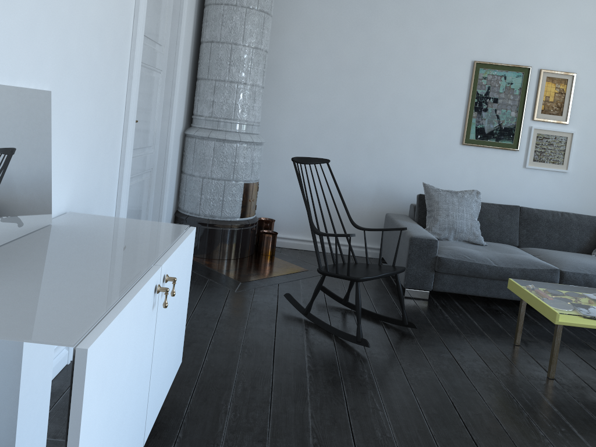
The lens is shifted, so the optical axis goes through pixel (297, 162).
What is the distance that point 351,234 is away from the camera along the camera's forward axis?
2928mm

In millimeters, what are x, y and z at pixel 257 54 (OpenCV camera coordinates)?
(-346, -923, 4382)

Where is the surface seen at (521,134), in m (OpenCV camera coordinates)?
(2.19, -0.28, 5.01)

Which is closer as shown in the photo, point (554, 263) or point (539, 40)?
point (554, 263)

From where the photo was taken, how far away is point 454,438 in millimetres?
2153

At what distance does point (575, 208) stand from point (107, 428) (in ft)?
16.4

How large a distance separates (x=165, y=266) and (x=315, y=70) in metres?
3.52

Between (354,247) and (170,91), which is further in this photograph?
(354,247)

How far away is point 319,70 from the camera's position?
16.2 feet

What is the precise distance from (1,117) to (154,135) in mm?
2152

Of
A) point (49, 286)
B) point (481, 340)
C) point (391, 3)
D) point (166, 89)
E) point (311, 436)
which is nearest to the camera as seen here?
point (311, 436)

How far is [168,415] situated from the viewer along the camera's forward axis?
81.5 inches

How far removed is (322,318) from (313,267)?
1.17 metres

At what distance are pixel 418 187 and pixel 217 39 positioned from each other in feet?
7.77

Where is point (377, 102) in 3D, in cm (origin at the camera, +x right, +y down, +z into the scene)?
(77, -58, 496)

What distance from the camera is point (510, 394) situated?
2.61 meters

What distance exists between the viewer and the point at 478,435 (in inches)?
86.3

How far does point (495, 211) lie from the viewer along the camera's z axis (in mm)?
4668

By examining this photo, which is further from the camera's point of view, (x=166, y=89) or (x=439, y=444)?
(x=166, y=89)

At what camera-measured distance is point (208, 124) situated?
14.3 feet

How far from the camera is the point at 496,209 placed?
15.4 ft

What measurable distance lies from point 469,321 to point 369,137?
6.60 ft

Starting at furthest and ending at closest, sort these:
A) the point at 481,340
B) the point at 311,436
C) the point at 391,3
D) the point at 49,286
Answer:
the point at 49,286 > the point at 391,3 > the point at 481,340 > the point at 311,436
